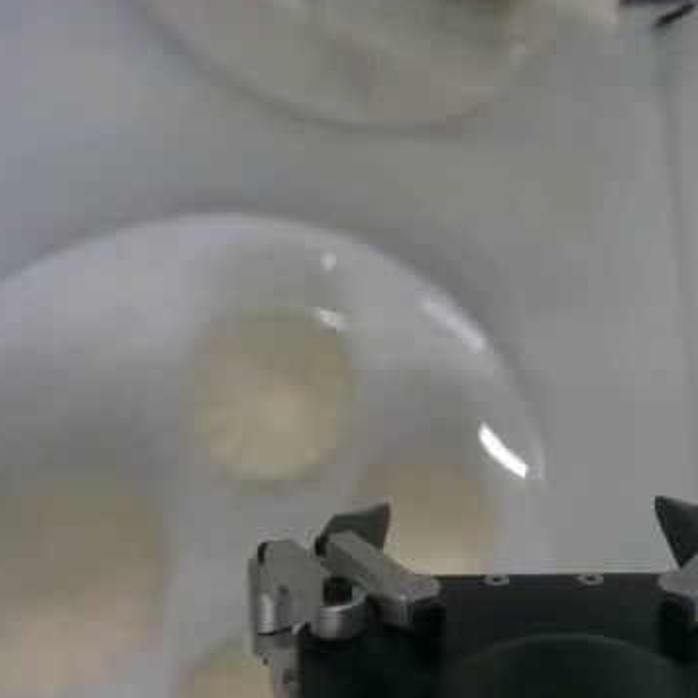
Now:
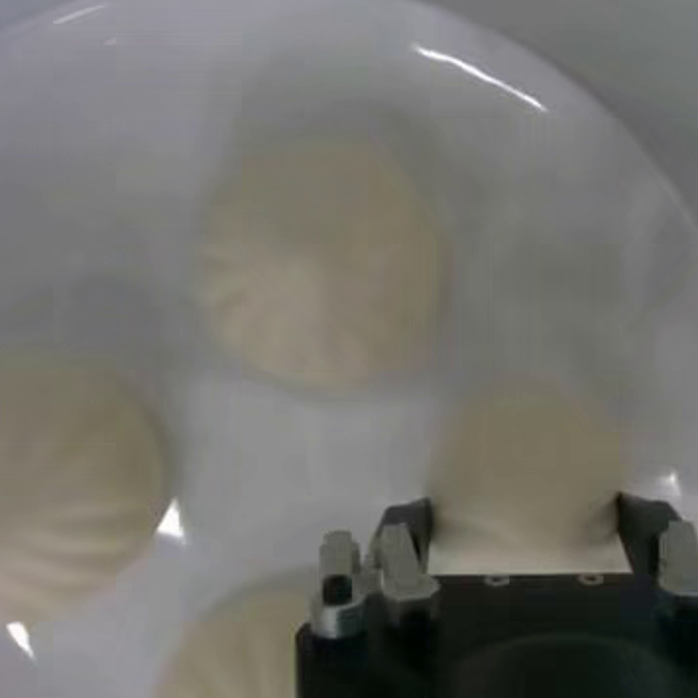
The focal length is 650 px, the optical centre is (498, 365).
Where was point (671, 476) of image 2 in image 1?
[504, 513]
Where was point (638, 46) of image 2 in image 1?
[449, 246]
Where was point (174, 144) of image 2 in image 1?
[164, 317]
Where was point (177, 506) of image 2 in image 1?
[171, 582]
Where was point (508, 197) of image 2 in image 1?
[386, 342]
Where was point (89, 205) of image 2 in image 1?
[100, 362]
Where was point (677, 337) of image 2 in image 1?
[497, 421]
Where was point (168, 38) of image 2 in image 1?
[170, 251]
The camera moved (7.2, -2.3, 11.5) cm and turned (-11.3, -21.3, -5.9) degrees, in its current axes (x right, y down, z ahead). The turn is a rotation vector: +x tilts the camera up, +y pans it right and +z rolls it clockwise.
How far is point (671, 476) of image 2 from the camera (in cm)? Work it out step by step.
Same point in image 1: (504, 513)
Lens distortion: small
Corrected for the turn = (504, 513) rotated by (11.3, 21.3, 5.9) degrees = (745, 400)
Disparity in y = 400 - 476 = -76 px
Pixels from centre = 400 - 365 = 35 px
Depth = (focal length * move down - pixels from centre * move ahead) / disparity = (650 * (-2.3) - 35 * 11.5) / (-76) = (-1495 - 402.5) / (-76) = -1897.5 / (-76) = 25.0 cm
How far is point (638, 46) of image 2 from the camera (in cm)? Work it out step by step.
Same point in image 1: (449, 246)
Lens distortion: small
Corrected for the turn = (449, 246) rotated by (11.3, 21.3, 5.9) degrees = (723, 104)
Disparity in x = 723 - 638 = 85 px
Pixels from centre = 723 - 498 = 225 px
Depth = (focal length * move right - pixels from centre * move ahead) / disparity = (650 * 7.2 - 225 * 11.5) / 85 = (4680 - 2587.5) / 85 = 2092.5 / 85 = 24.6 cm
